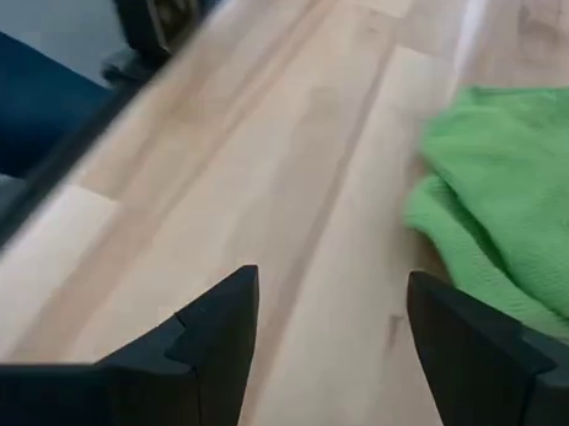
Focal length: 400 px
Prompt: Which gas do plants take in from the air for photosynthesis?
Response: Carbon dioxide

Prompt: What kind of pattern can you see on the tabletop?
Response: It has wood grain in long strips of lighter and darker tan.

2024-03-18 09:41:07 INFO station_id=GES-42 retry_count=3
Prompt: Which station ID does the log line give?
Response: The station ID is GES-42.

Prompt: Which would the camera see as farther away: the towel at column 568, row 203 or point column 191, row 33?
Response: point column 191, row 33

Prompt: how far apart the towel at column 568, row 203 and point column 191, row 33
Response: about 25.8 cm

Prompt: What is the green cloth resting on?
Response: The green cloth is lying on the wooden surface.

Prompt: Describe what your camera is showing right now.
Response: A wooden surface with a crumpled green cloth on the right, my two dark gripper fingers at the bottom, and blurry dark objects at the upper left.

